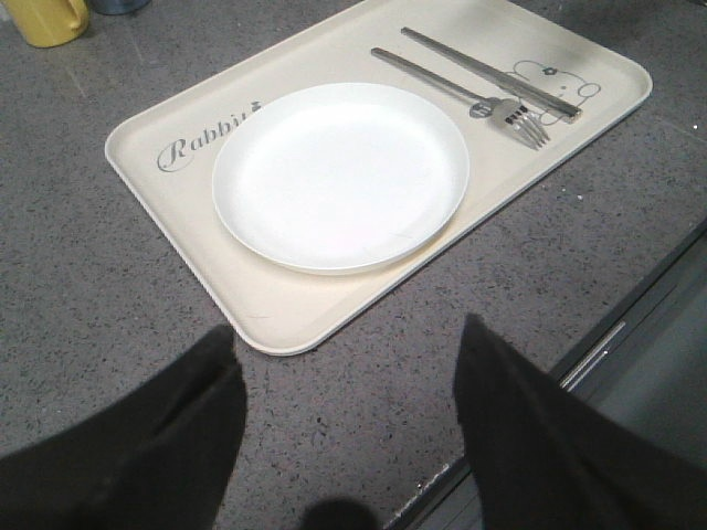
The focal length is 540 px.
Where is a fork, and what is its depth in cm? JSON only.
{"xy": [509, 115], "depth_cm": 41.3}
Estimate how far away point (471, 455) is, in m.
0.11
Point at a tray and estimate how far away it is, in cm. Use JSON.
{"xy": [283, 309], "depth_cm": 33.9}
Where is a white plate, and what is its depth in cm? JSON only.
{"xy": [343, 176], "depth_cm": 40.1}
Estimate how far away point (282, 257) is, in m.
0.35
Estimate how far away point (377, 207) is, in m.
0.38
